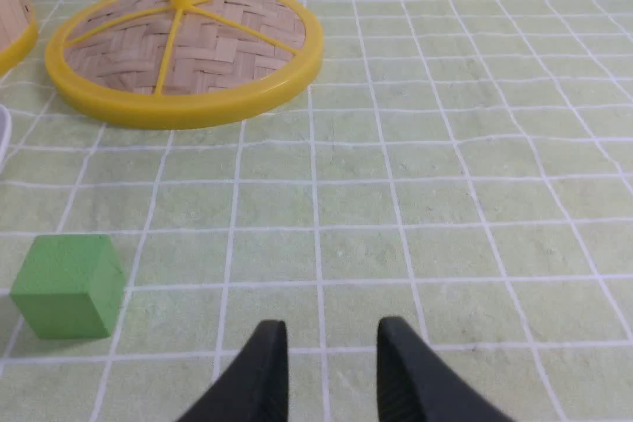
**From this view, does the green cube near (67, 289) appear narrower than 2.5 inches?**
yes

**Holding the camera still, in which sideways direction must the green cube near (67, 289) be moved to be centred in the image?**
right

